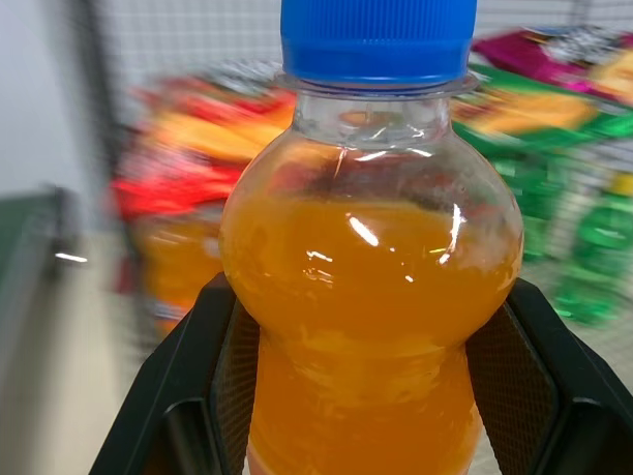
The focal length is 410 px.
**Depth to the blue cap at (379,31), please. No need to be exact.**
6 cm

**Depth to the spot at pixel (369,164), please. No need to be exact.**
7 cm

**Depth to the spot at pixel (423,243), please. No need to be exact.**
7 cm

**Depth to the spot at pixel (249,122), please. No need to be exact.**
23 cm

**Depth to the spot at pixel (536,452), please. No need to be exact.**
6 cm

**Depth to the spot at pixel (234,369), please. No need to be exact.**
7 cm

